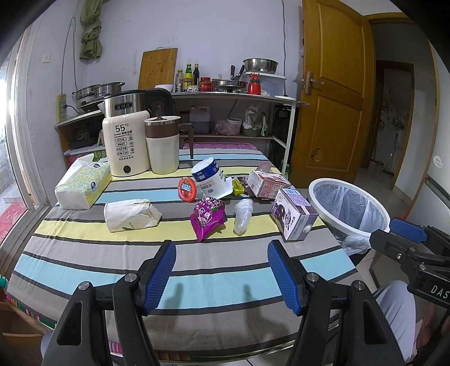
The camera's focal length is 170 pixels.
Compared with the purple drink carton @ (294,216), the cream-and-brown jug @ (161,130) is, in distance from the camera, farther.
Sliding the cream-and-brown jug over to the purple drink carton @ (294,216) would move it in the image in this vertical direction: down.
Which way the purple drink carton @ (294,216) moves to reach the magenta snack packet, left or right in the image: left.
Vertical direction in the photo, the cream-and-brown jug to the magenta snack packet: down.
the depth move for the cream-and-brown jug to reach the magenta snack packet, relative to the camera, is closer
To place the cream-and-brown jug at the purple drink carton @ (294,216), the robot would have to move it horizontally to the right in the image.
